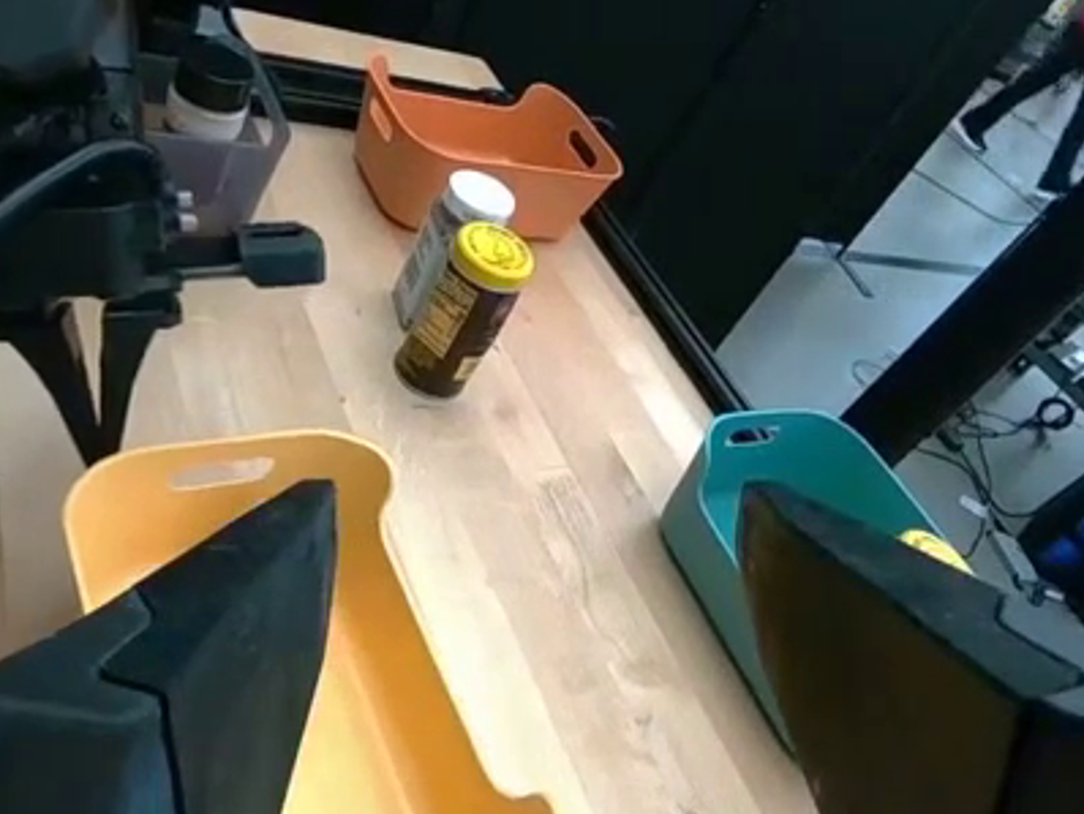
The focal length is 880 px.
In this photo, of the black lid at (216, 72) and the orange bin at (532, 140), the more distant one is the orange bin.
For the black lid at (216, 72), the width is 1.7 in.
